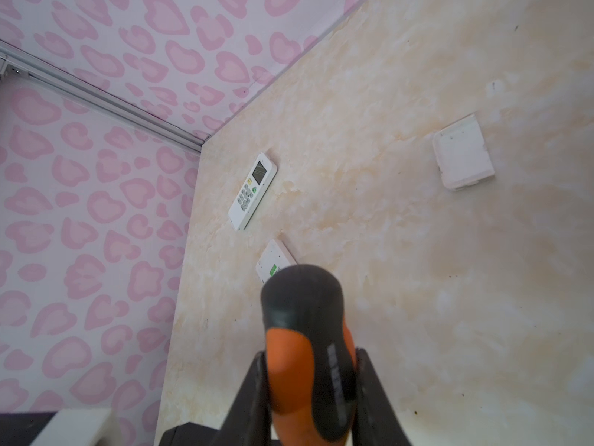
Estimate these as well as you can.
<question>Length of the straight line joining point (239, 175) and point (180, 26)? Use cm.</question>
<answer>It's about 26.0 centimetres.</answer>
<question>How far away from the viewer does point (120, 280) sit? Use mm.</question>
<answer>About 606 millimetres from the camera.</answer>
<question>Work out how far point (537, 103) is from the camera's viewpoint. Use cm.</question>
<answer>Looks like 18.4 centimetres.</answer>
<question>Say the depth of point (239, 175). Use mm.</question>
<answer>It's about 514 millimetres away.</answer>
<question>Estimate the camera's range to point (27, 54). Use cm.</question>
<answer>52.9 centimetres or so.</answer>
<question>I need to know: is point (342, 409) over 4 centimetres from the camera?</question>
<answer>Yes.</answer>
